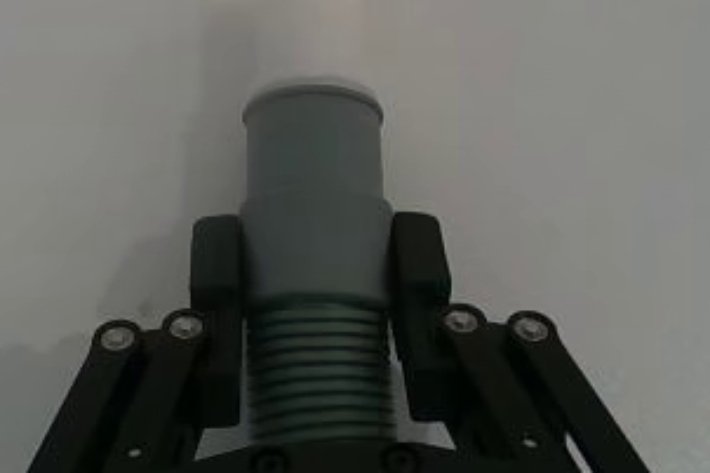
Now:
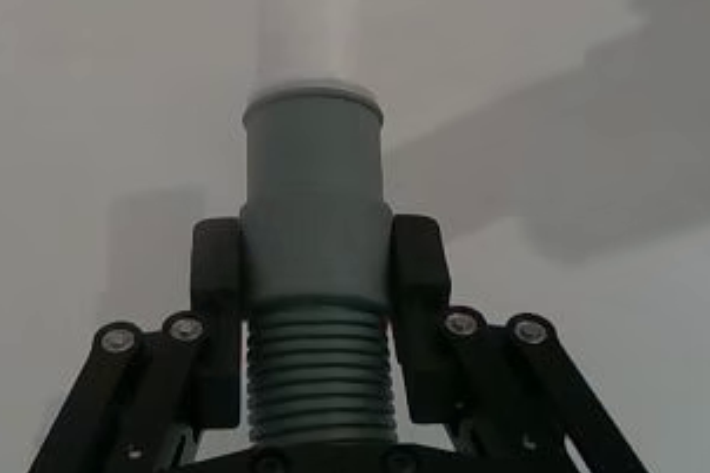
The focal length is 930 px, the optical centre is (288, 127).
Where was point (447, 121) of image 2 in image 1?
[692, 32]
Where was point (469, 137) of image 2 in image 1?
out of view
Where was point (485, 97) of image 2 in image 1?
out of view
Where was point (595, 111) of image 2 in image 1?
out of view
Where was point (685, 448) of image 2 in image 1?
out of view
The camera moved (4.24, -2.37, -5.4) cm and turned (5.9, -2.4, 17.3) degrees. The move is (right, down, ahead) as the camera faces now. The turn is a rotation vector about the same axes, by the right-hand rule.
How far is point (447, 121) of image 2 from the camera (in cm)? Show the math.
Match in image 1: (692, 32)
Lens distortion: small
Without the rotation = (692, 32) rotated by (-5.9, 2.4, -17.3) degrees = (701, 4)
Parallax in x = 701 − 447 = 254 px
Pixels from centre = 701 − 288 = 413 px
Depth = (focal length × move right − pixels from centre × move ahead) / parallax = (930 × 4.24 − 413 × (-5.4)) / 254 = (3943.2 − (-2230.2)) / 254 = 6173.4 / 254 = 24.3 cm
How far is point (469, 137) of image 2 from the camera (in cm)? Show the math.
Match in image 1: out of view, so can't triangulate
Depth by eye ≈ 23.8 cm
